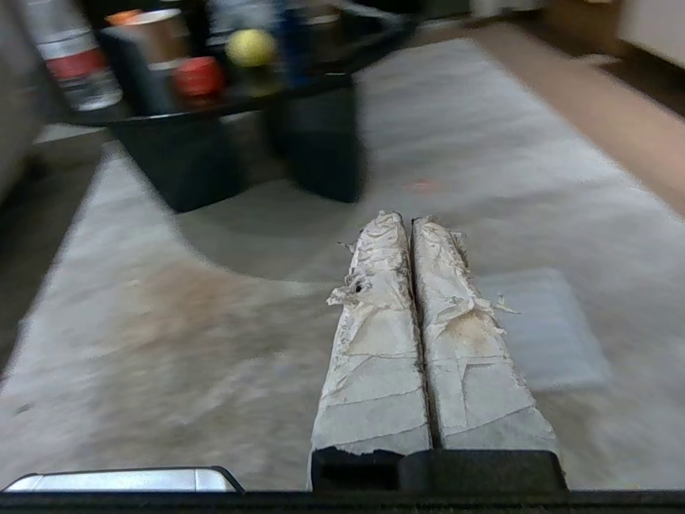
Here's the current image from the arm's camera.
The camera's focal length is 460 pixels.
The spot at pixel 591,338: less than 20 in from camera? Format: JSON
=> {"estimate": false}
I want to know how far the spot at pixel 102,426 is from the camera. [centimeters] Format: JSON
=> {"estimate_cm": 86.6}
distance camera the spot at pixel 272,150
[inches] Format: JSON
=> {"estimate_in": 59.2}
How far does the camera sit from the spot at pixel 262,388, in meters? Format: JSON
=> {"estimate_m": 0.868}
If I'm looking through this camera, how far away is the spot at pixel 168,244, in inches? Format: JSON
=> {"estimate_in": 49.2}
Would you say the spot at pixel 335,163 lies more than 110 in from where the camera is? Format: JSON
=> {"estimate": false}
